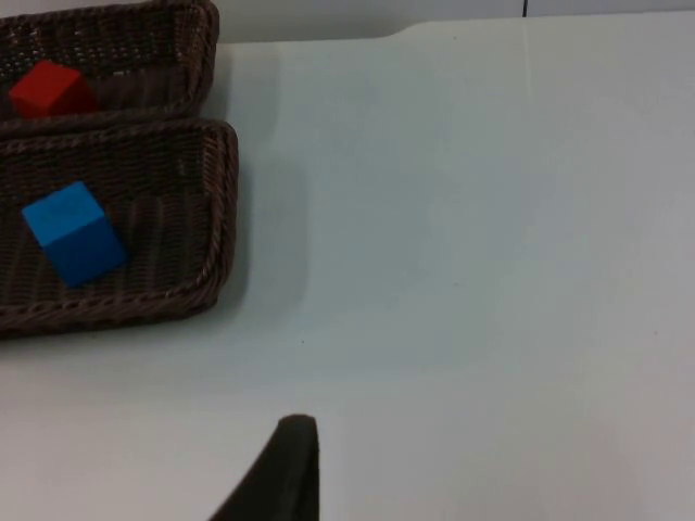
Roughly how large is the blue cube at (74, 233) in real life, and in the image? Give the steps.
Real size ~ 6.9 cm
Endpoints: (52, 193), (97, 275)
Size in the image = sqrt((97 - 52)**2 + (275 - 193)**2) = 94 px
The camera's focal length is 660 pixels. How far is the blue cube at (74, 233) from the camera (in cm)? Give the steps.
Distance = focal length * real size / size in the image = 660 * 6.9 / 94 = 48.4 cm
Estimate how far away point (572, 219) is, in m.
0.522
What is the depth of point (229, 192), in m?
0.490
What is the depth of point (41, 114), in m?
0.594
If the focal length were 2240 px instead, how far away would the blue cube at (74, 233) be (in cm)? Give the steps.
Distance = focal length * real size / size in the image = 2240 * 6.9 / 94 = 164.4 cm
